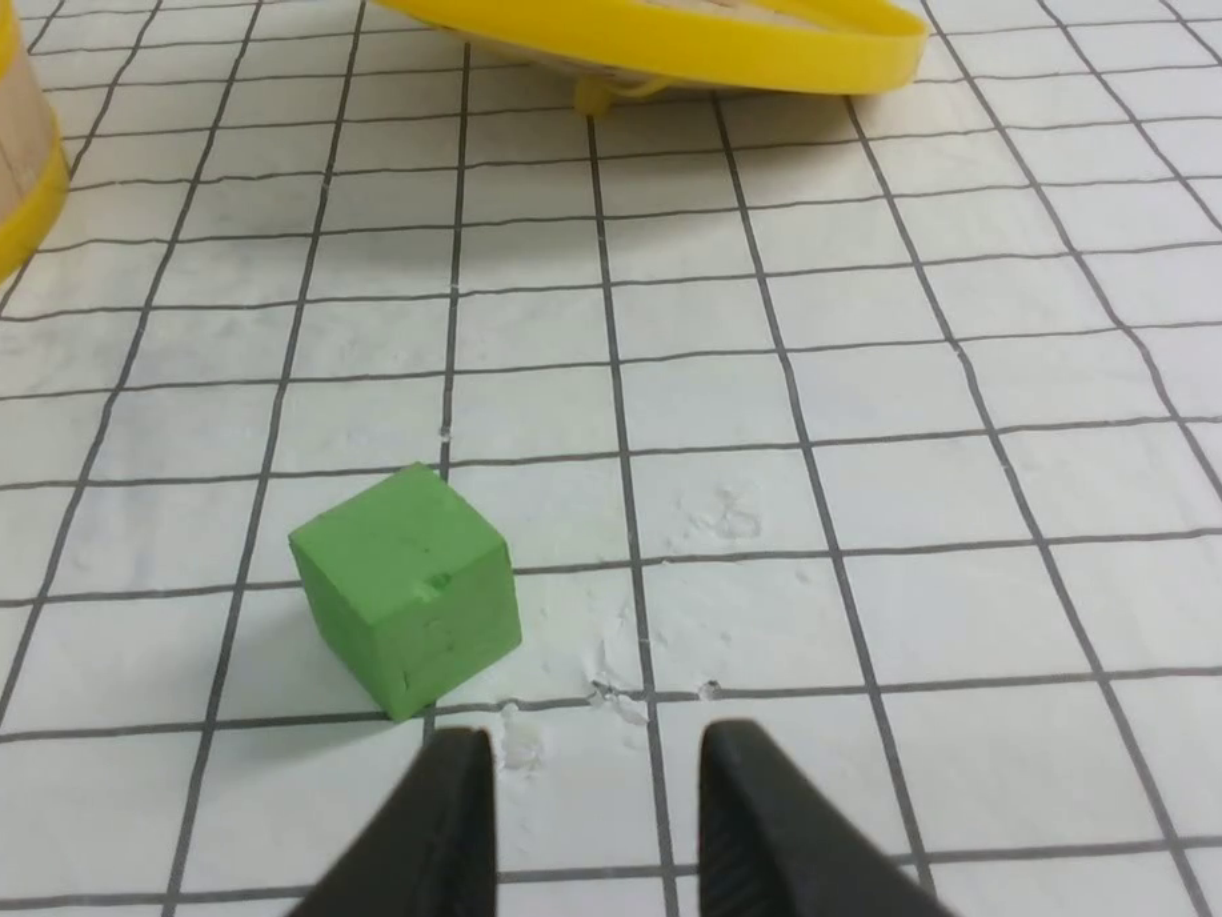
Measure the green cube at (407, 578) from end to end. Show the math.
True size ≈ 4.8 cm
Opposite edges: (355, 494), (470, 678)
Apparent size = √((470 − 355)² + (678 − 494)²) = 217 px
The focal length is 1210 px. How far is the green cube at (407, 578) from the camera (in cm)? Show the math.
Distance = focal length × true size ÷ apparent size = 1210 × 4.8 ÷ 217 = 26.8 cm
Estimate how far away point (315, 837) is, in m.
0.24
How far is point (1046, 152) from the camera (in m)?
0.42
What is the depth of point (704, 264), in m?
0.38
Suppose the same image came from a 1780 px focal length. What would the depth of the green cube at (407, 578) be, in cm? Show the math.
Distance = focal length × true size ÷ apparent size = 1780 × 4.8 ÷ 217 = 39.4 cm
